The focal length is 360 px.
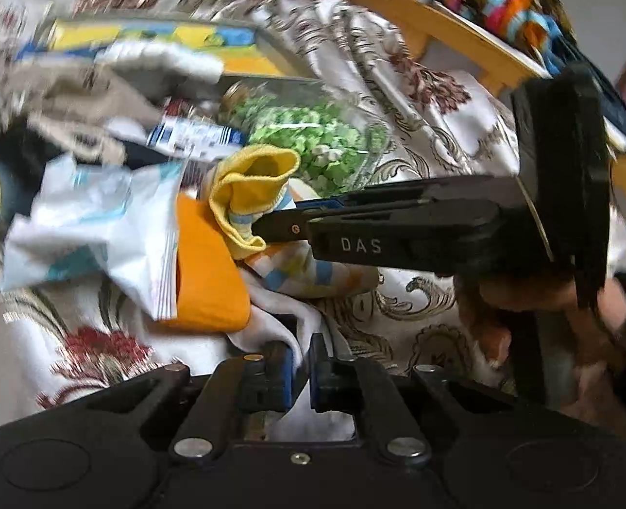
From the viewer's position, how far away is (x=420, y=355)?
22.1 centimetres

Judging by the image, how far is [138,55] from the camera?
269mm

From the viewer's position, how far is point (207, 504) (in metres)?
0.04

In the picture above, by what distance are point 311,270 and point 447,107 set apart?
15.84 inches

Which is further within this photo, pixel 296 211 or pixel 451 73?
pixel 451 73

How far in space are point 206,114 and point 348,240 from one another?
249mm

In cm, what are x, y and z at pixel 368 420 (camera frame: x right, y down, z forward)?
(1.2, 3.5, 7.1)

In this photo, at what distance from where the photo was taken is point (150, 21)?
1.447 ft

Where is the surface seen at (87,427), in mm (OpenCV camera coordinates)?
(-46, 35, 57)

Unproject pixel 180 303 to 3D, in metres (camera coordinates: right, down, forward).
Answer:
(-0.056, 0.021, 0.145)

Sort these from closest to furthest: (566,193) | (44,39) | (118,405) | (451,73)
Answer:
(118,405), (566,193), (44,39), (451,73)

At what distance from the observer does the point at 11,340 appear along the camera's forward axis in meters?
0.11

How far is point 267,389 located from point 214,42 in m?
0.56

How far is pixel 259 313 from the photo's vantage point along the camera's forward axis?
173 millimetres

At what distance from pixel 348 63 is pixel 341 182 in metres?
0.33

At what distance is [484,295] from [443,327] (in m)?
0.09

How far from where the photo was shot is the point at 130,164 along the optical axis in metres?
0.18

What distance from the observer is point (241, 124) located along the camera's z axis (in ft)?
1.01

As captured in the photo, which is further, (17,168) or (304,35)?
(304,35)

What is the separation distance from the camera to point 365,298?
0.843 feet

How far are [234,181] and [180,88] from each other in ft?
0.73

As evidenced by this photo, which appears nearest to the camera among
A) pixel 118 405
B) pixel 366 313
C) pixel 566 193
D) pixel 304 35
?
pixel 118 405

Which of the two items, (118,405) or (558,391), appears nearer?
(118,405)
